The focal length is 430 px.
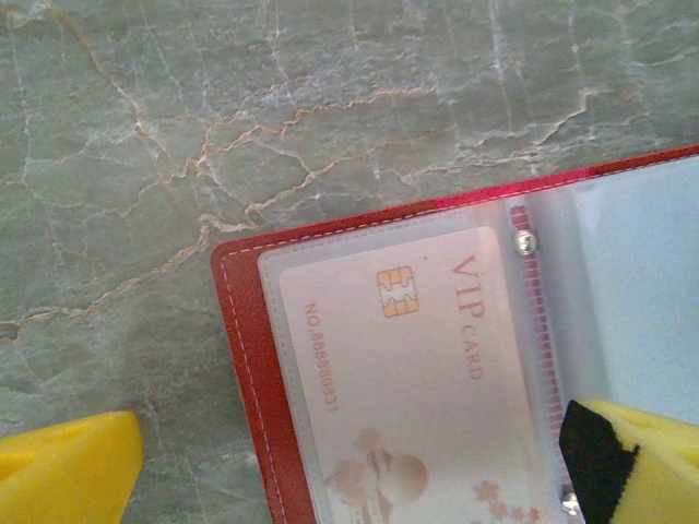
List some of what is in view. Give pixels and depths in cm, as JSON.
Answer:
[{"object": "pale pink VIP card", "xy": [427, 371], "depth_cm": 10.4}]

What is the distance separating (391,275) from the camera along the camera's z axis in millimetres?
103

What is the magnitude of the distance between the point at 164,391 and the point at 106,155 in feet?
0.20

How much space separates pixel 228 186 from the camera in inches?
4.32

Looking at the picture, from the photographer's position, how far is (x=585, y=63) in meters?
0.11

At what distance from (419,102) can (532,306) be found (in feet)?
0.20

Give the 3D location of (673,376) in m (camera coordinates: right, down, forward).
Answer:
(0.087, 0.030, 0.112)

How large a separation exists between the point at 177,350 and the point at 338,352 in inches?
1.67

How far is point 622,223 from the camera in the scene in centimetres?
10.8

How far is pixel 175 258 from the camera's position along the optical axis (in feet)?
0.36

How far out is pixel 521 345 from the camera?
0.11 meters

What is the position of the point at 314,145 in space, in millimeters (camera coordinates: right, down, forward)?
(-8, -30, 111)

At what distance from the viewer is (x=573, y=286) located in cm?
10.8

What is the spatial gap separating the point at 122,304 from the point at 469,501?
102mm

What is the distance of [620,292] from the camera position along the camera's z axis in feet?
0.36
